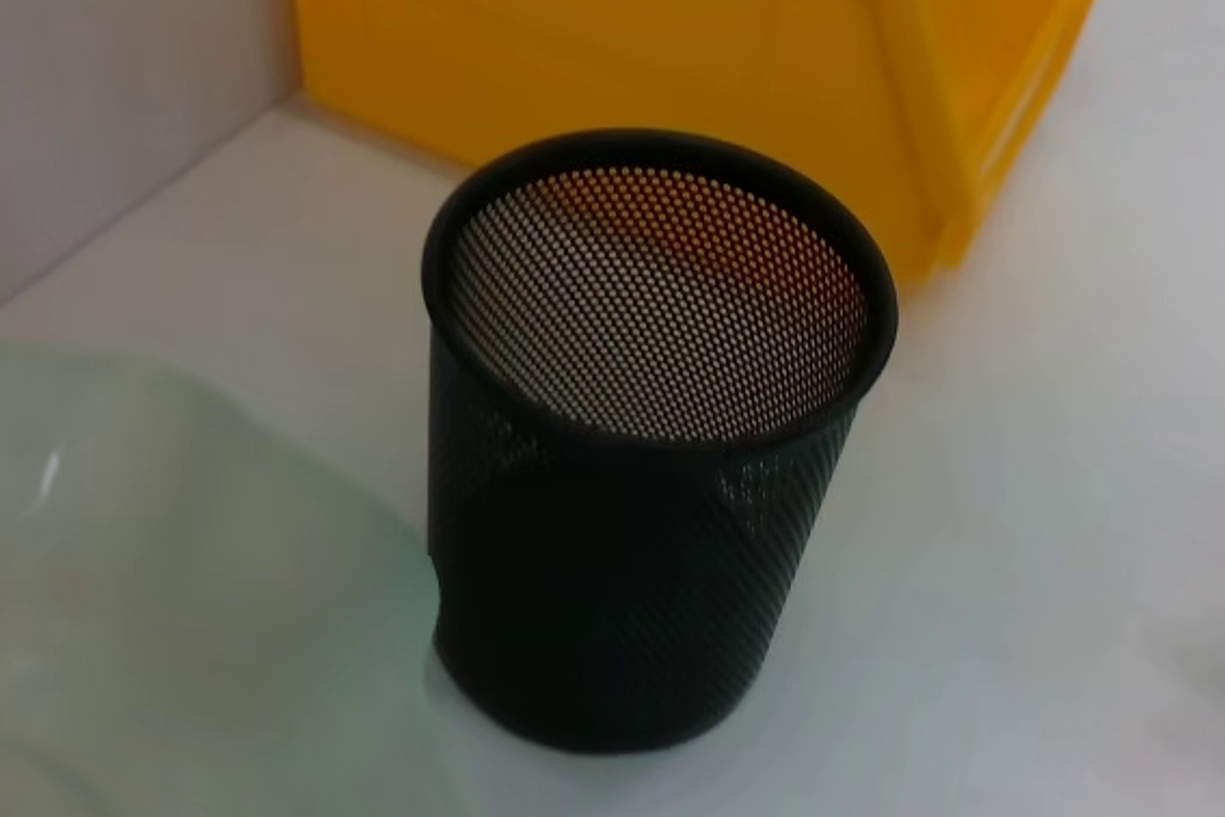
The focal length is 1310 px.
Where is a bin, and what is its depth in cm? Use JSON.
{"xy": [698, 11], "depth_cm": 32.1}
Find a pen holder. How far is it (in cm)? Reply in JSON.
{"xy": [653, 446], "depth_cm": 20.2}
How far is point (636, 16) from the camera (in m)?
0.331
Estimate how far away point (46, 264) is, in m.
0.361
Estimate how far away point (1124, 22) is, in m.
0.497
